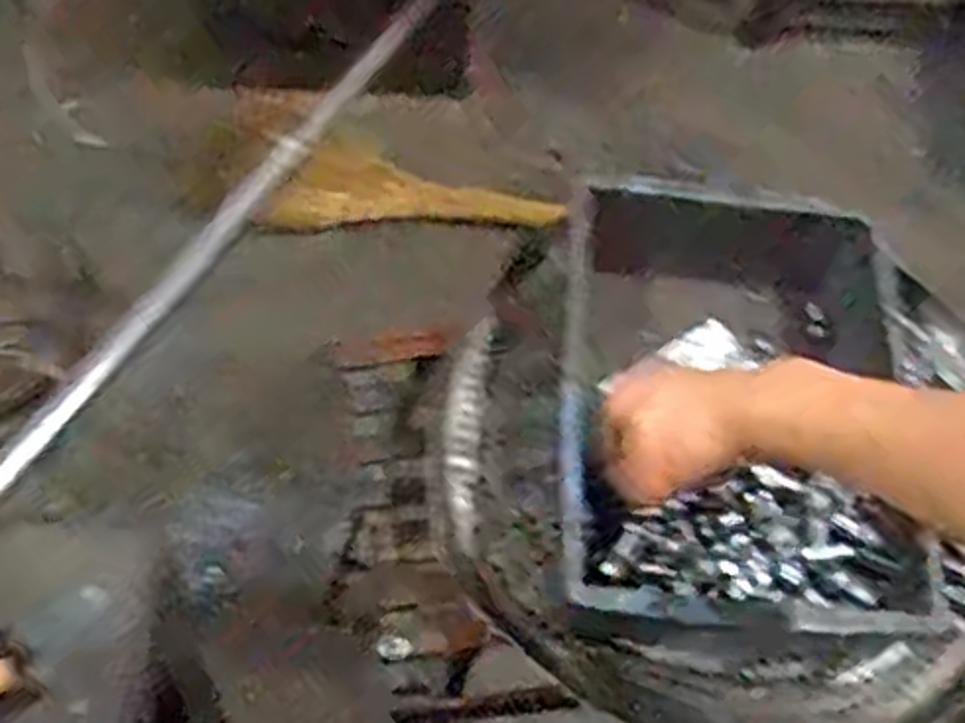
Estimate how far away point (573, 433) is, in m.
0.644
